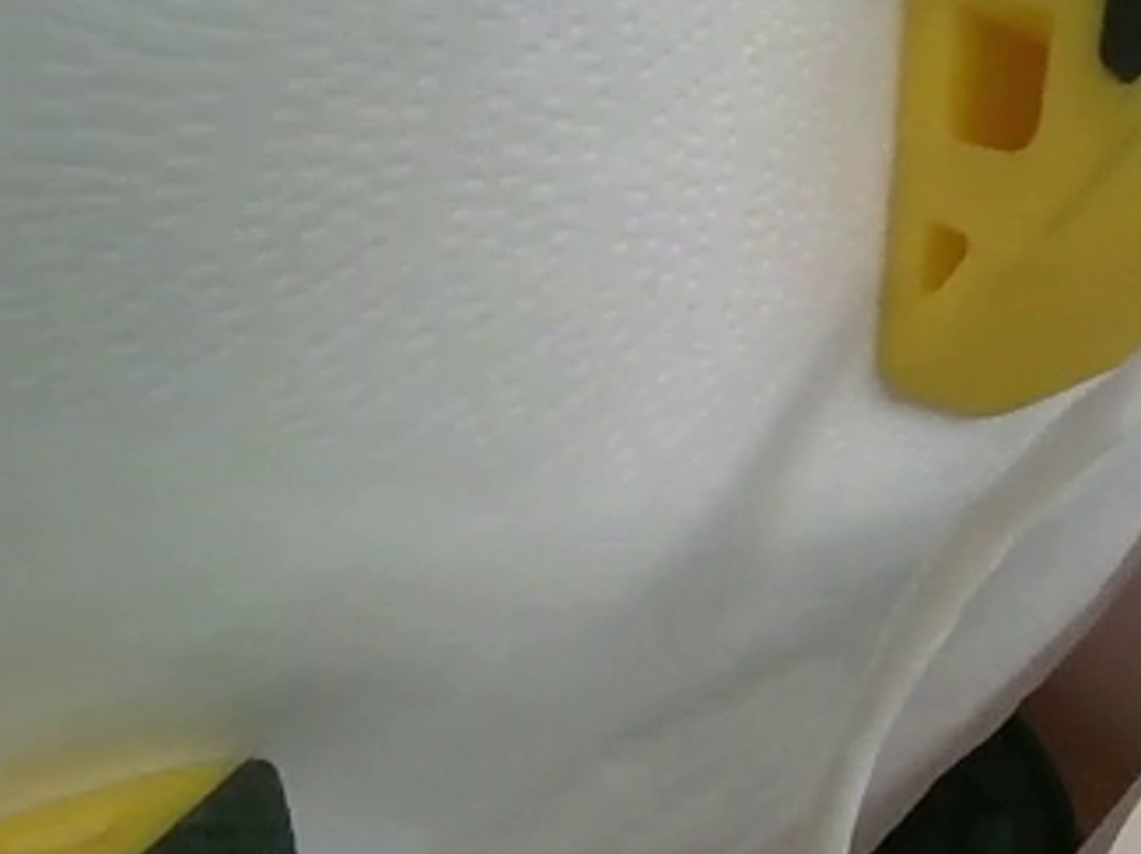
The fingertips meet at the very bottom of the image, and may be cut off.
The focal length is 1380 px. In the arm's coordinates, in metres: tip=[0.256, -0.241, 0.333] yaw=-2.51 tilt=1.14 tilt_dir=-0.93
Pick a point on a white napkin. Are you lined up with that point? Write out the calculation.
White napkin: at (274, 222)
Spot straight below the gripper: (782, 843)
Error right in the picture ≈ -0.027 m
Error up in the picture ≈ 0.020 m
Picture right, in the arm's axes = (cos(yaw), sin(yaw)) = (cos(-2.51), sin(-2.51)) = (-0.807, -0.590)
Picture up, in the arm's axes = (-sin(yaw), cos(yaw)) = (0.590, -0.807)
Move = error right × picture right + error up × picture up = -0.027 × (-0.807, -0.590) + 0.020 × (0.590, -0.807) = (0.034, 0.000) m
Goal = tip + move = (0.256, -0.241) + (0.034, 0.000) = (0.290, -0.241) m
Distance to move = √(0.034² + 0.000²) = 0.034 m
Lined up (within 0.02 m)? 0.034 ≥ 0.02, so no
